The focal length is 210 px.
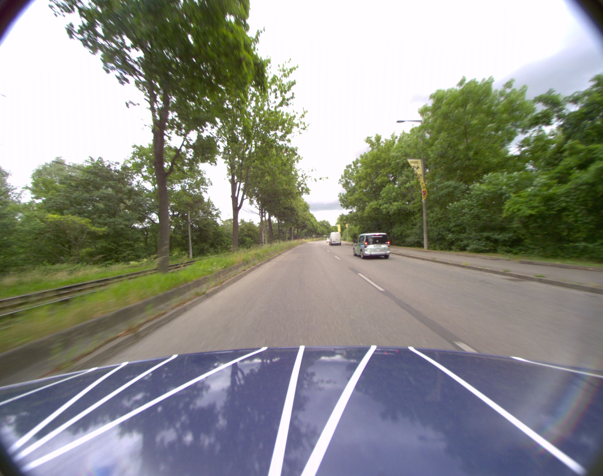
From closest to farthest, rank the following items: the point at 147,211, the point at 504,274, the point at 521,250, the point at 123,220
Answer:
the point at 504,274
the point at 521,250
the point at 123,220
the point at 147,211

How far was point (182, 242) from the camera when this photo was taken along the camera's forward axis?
1427 inches

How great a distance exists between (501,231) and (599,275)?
6.27 meters

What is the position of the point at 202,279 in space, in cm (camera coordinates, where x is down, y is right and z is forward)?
(127, -328, 695)

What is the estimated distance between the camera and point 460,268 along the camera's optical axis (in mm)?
9865

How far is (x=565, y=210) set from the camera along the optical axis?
8824 millimetres

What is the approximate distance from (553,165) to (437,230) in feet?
22.7

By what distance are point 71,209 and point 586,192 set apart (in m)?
33.5

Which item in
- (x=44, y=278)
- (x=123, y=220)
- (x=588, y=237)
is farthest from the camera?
(x=123, y=220)

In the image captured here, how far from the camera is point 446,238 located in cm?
1672

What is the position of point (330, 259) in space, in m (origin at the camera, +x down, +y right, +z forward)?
(1.34, 1.90, 14.52)

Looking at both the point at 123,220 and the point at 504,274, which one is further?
the point at 123,220

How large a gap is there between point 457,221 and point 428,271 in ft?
28.3

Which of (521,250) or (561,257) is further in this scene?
(521,250)

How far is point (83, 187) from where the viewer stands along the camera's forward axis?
22.0m

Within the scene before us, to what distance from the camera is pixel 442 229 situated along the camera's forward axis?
54.2 feet

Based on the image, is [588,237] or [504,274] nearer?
[504,274]

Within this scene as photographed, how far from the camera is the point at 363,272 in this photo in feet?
31.0

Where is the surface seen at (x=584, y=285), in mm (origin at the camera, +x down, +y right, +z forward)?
(1216, 7566, 5675)

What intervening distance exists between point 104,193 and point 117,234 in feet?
12.9

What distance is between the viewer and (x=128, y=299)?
4478mm

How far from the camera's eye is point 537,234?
11173 millimetres

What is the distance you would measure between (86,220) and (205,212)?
19445 millimetres
